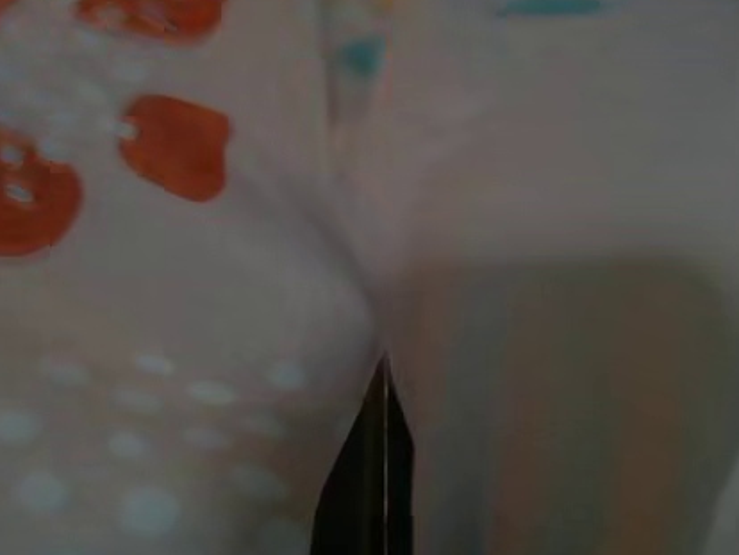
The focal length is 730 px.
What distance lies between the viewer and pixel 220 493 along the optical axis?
98 millimetres

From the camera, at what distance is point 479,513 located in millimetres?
72

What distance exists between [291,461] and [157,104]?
6.6 centimetres

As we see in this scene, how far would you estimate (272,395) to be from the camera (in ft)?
0.348

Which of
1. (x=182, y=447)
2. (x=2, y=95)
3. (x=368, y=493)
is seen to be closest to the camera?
(x=368, y=493)

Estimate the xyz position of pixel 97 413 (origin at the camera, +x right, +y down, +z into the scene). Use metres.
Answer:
(-0.038, 0.019, 0.104)

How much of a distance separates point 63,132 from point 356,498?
89 millimetres

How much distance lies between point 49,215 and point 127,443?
42 millimetres

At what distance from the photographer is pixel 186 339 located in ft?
0.361

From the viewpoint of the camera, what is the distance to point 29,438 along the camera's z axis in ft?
0.328

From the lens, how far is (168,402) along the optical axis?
10.6cm

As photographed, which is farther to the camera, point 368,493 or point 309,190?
point 309,190

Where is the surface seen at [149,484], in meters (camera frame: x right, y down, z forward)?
(-0.029, 0.027, 0.098)

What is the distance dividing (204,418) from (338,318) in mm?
24

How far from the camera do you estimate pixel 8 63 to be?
13.6 centimetres

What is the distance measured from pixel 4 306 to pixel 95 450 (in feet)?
0.093

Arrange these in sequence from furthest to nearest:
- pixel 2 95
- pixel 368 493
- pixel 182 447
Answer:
pixel 2 95 > pixel 182 447 > pixel 368 493

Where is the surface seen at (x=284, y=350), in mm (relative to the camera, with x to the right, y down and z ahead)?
(-13, 11, 108)

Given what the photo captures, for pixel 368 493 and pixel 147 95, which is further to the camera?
pixel 147 95

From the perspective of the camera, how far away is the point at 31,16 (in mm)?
141

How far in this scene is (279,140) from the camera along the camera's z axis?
0.118 m
